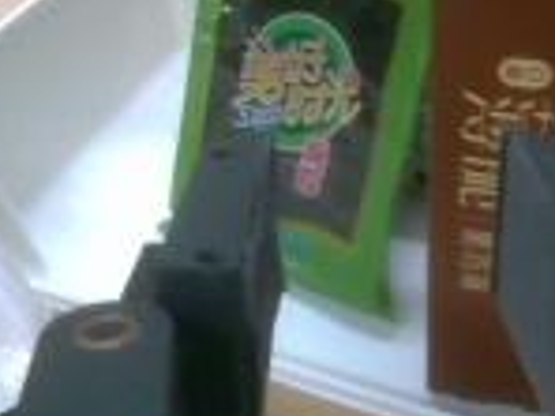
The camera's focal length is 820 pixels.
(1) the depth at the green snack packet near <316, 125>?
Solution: ~29.6 centimetres.
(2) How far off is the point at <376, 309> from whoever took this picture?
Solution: ~29.3 centimetres.
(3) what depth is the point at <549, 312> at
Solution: ~8.6 centimetres.
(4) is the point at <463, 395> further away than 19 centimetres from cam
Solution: Yes.
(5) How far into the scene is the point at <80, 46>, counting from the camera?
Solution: ~38.0 centimetres.
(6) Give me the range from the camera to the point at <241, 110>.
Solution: ~31.7 centimetres.
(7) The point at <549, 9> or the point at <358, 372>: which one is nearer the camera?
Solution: The point at <549, 9>.
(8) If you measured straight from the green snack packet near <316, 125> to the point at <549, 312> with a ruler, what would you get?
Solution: ~21.5 centimetres.
